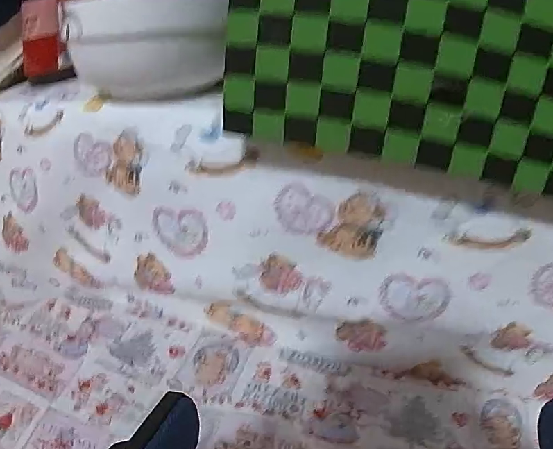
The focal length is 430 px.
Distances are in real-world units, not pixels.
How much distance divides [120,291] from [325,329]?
143 millimetres

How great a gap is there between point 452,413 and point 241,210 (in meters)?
0.16

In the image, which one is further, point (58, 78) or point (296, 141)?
point (58, 78)

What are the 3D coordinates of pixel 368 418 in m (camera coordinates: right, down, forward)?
(0.047, 0.104, 0.209)

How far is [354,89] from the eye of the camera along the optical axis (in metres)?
0.15

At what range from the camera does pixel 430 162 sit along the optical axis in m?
0.15

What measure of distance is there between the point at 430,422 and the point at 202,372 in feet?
0.44

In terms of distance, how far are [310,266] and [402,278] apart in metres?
0.05

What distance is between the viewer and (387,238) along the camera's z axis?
19.7 centimetres

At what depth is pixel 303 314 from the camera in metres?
0.24

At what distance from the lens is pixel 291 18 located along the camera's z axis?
0.14m

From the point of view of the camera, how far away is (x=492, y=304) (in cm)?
19.4

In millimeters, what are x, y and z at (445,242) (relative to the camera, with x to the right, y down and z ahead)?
(79, 8, 188)

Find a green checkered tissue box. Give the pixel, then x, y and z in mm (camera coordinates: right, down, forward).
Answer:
(456, 43), at (58, -64, 128)

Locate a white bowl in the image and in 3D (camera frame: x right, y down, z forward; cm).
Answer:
(145, 45), at (-6.5, -8.5, 18.4)

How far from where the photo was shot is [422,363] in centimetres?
23.0

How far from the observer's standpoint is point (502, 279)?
0.19 meters

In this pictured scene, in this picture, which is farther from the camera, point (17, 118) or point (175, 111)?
point (17, 118)
